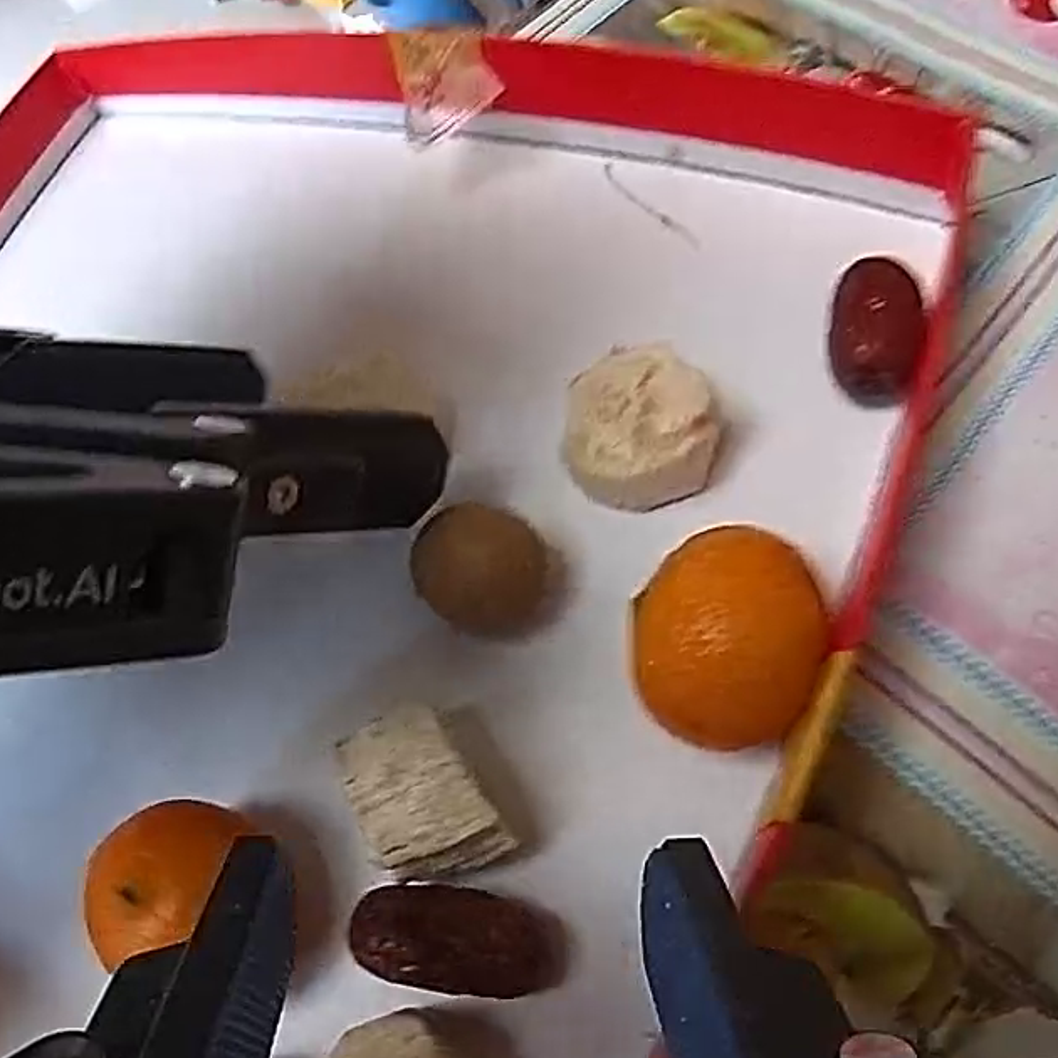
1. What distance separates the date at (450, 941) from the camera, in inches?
5.6 inches
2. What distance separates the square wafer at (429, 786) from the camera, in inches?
5.7 inches
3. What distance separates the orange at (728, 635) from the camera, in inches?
5.4 inches
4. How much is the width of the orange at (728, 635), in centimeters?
2.9 centimeters
